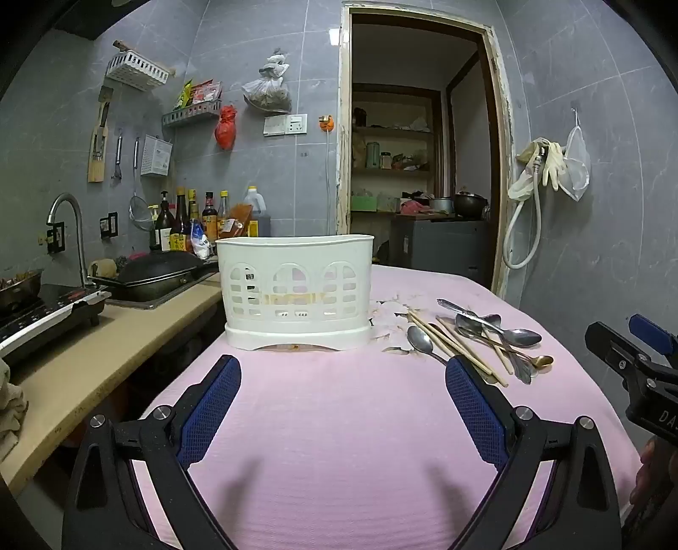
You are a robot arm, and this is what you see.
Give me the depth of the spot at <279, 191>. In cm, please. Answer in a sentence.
The camera sees the spot at <279, 191> at a depth of 92.9 cm.
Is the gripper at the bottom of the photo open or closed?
The gripper is open, with its two jaws spread wide apart.
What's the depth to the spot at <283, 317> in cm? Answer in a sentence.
The image puts the spot at <283, 317> at a depth of 28.5 cm.
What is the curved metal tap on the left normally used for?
Running water into a sink
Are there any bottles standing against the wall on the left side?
Yes, there are several.
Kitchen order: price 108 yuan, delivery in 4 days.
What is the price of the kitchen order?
The price of the kitchen order is 108 yuan.
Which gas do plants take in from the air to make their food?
Plants take in carbon dioxide to make their food.
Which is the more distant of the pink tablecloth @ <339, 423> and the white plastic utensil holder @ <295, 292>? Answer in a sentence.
Between the pink tablecloth @ <339, 423> and the white plastic utensil holder @ <295, 292>, the greater distance from the camera belongs to the white plastic utensil holder.
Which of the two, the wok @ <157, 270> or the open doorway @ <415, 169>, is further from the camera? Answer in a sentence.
Of the wok @ <157, 270> and the open doorway @ <415, 169>, the camera is farther from the open doorway.
